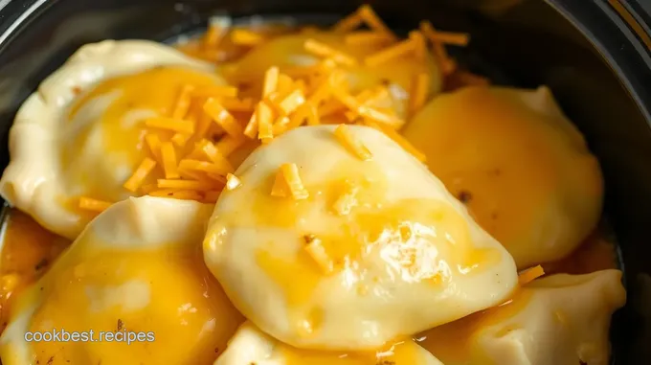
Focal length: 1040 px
Operator: In three-dimensional space, how far apart are the surface at (119, 272) and the cheese shred at pixel (397, 139), in inches?
Robot: 3.2 inches
Operator: In three-dimensional space, how far apart are the surface at (26, 270) and the white dumpling dough at pixel (356, 243), in inches?
Robot: 3.9 inches
Operator: In three-dimensional space, how far apart are the surface at (25, 10) and the surface at (492, 49), in inches?
Robot: 5.5 inches
Operator: Can you tell how far the surface at (492, 49) is from the camera, in inches?
Robot: 12.8 inches
